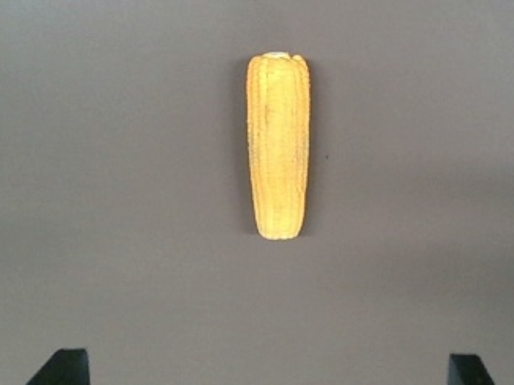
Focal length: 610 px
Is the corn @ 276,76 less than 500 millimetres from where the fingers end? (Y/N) Y
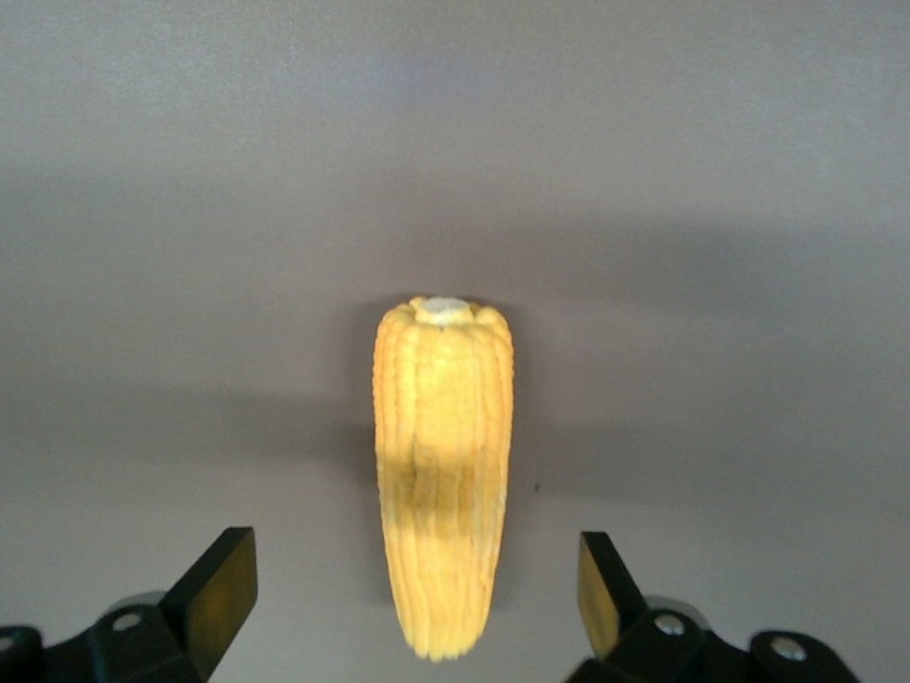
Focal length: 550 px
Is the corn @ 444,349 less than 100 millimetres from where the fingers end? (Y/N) Y
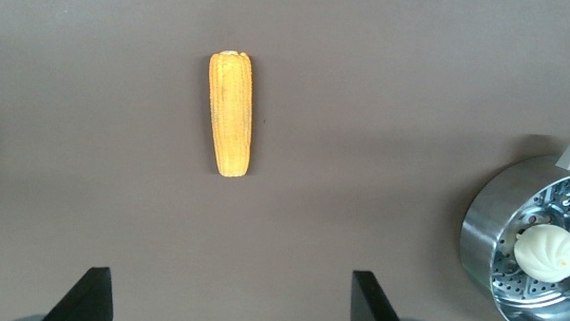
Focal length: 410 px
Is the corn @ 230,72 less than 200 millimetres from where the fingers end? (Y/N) N
